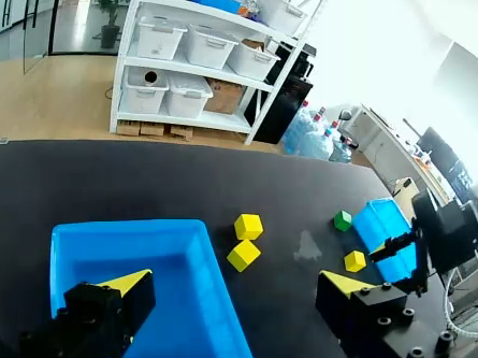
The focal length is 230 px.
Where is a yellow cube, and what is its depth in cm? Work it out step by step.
Location: (244, 252)
Opposite edges: (233, 265), (254, 244)
Apparent span = √((254 - 233)² + (265 - 244)²) = 30 px
True span ≈ 4.2 cm
Depth = focal length · true span / apparent span = 230 · 4.2 / 30 = 32.2 cm
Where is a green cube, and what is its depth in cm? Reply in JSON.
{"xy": [343, 219], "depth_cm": 44.5}
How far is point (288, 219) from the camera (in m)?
0.419
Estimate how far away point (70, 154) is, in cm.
31.2
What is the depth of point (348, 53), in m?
2.070
